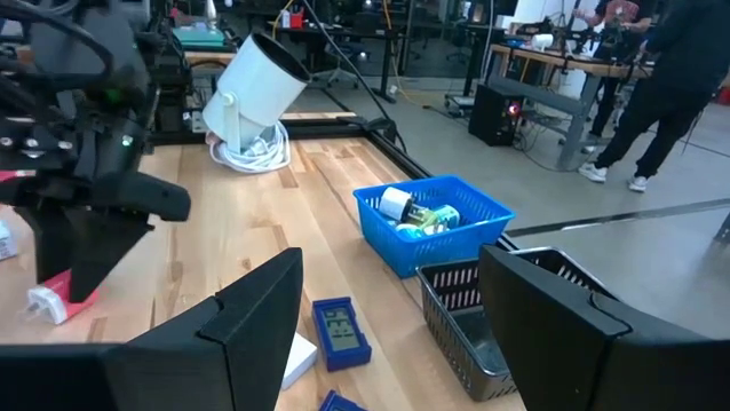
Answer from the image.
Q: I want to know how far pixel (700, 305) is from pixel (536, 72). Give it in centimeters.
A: 253.5 cm
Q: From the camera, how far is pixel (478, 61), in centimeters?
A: 424.8 cm
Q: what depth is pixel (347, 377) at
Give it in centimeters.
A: 28.1 cm
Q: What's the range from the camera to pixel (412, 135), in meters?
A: 3.578 m
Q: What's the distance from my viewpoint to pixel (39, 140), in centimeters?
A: 25.9 cm
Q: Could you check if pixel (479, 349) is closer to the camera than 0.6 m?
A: Yes
